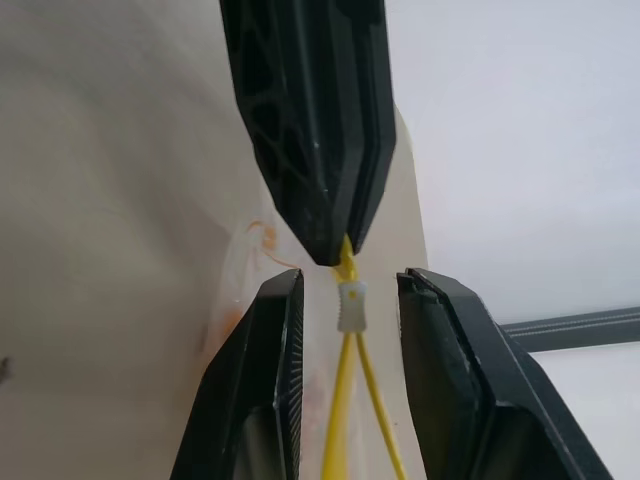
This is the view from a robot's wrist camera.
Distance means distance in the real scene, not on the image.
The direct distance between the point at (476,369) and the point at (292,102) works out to 6 cm.
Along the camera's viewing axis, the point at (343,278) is 9 cm out.
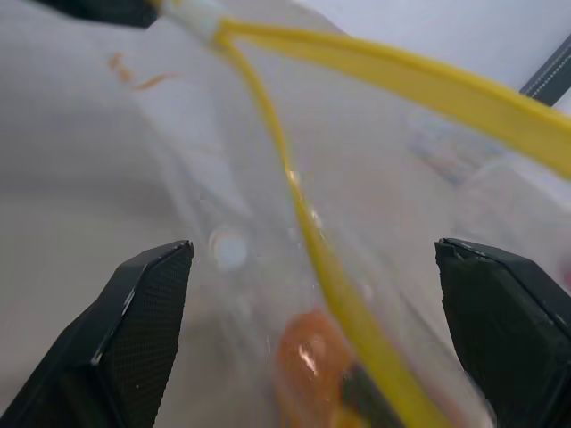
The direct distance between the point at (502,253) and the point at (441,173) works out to 33 cm.
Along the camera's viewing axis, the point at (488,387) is 7 cm out.
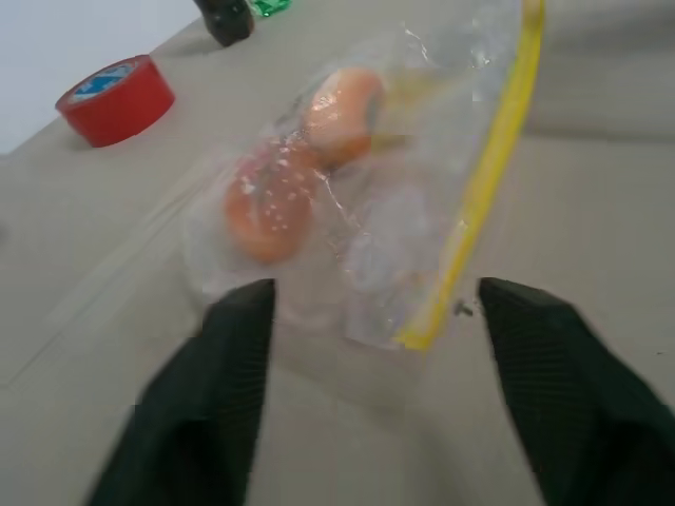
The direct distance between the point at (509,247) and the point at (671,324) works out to 5 cm.
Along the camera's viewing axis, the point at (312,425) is 14 cm out.
